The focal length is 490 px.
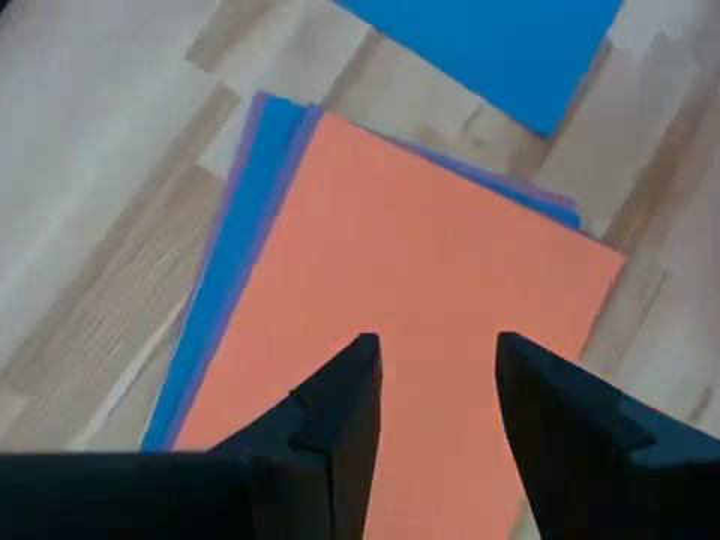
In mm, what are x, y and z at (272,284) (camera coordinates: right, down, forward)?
(-56, 9, 321)

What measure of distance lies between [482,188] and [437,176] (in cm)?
3.3

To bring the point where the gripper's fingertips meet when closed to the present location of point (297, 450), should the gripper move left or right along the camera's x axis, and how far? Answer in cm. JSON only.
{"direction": "left", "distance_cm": 2.7}

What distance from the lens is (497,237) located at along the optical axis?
0.333m

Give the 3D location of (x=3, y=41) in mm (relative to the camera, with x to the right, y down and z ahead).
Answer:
(-215, -139, 313)

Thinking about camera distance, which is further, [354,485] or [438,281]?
[438,281]

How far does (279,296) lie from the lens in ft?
1.056

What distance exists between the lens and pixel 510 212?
1.098 feet

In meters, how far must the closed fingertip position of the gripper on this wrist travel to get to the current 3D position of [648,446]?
0.054

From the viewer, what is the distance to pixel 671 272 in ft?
1.124

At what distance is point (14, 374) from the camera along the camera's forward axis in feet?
1.016

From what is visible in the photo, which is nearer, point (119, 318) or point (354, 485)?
point (354, 485)

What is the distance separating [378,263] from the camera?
327 millimetres

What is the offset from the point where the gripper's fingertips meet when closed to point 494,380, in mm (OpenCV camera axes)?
(74, 56, 222)

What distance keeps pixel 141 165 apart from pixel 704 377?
16.65 inches

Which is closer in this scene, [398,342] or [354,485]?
[354,485]

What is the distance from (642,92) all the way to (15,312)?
44.9 centimetres

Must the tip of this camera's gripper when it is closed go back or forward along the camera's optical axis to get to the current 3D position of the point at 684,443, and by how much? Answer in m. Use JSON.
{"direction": "back", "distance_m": 0.052}

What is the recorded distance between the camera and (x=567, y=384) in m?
0.075

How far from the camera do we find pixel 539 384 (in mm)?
80

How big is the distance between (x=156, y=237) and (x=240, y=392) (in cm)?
11.1

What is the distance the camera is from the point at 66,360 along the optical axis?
0.312 metres

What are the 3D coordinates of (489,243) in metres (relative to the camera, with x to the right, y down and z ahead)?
(0.091, -0.018, 0.333)

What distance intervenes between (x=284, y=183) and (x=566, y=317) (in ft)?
0.710

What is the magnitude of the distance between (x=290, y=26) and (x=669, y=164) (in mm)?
290
